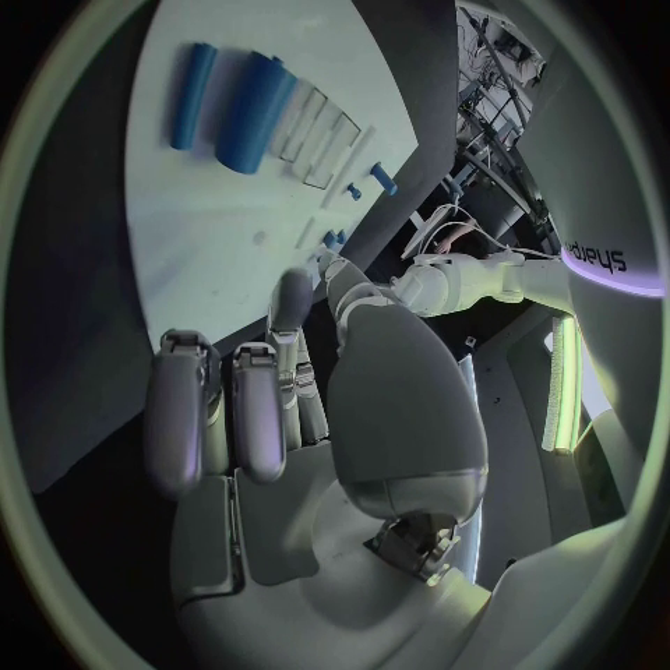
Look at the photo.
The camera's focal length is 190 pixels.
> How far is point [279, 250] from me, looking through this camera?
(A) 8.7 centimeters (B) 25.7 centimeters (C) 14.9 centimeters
B
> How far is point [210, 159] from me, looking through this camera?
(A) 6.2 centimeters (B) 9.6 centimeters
B
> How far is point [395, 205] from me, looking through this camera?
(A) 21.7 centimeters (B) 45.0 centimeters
B
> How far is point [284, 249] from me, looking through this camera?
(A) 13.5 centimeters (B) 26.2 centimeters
B
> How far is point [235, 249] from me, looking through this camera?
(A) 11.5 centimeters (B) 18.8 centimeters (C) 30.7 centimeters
B
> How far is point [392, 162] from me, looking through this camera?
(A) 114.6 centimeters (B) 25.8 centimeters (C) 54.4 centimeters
B
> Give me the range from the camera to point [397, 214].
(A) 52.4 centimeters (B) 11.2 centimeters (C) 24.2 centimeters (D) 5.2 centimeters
A
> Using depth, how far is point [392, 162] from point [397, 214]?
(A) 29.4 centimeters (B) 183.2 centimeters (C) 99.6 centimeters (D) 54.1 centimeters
A
